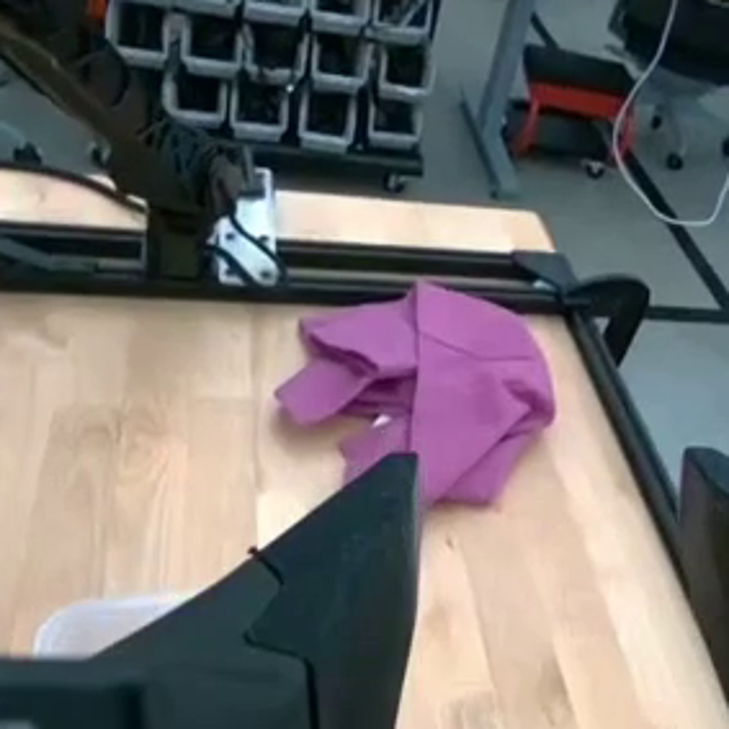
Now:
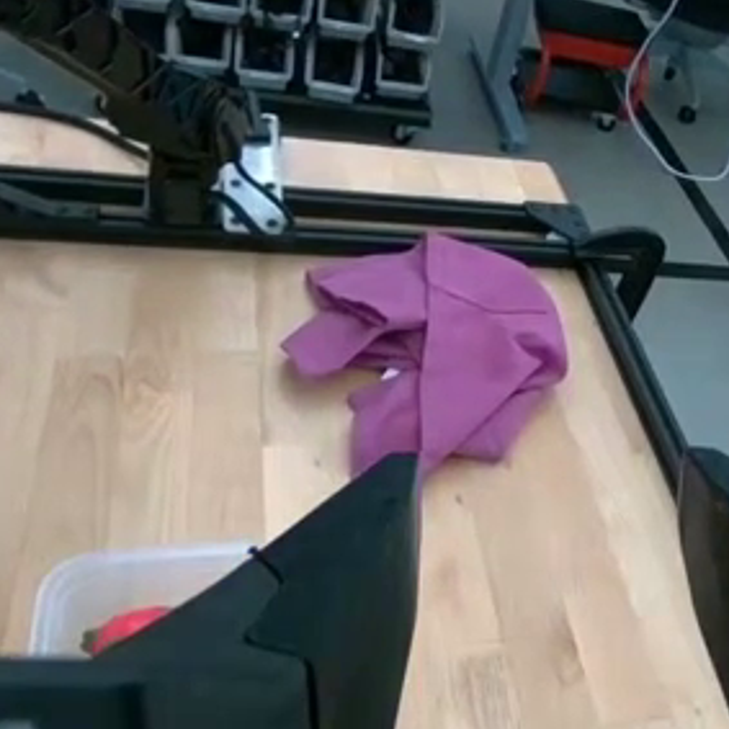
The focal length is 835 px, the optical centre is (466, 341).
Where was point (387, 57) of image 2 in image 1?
[379, 109]
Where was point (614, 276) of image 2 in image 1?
[601, 322]
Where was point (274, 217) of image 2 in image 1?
[267, 269]
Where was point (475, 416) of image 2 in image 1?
[465, 460]
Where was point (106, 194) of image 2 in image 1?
[105, 248]
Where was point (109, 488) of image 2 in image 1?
[105, 535]
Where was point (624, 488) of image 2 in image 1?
[612, 530]
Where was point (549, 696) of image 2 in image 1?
out of view
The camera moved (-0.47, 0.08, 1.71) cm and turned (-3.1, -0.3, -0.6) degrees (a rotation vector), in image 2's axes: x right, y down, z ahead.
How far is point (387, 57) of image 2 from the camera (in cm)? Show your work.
In image 1: (379, 109)
Lens distortion: small
With the camera's turn undone = (379, 109) rotated by (3.1, 0.3, 0.6) degrees = (385, 59)
Disparity in x = 385 - 387 = -2 px, too small to triangulate
Estimated depth ≈ 237.2 cm
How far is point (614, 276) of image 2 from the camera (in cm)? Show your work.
In image 1: (601, 322)
Lens distortion: small
With the camera's turn undone = (601, 322) rotated by (3.1, 0.3, 0.6) degrees = (606, 278)
Disparity in x = 606 - 614 = -8 px, too small to triangulate
Estimated depth ≈ 83.9 cm
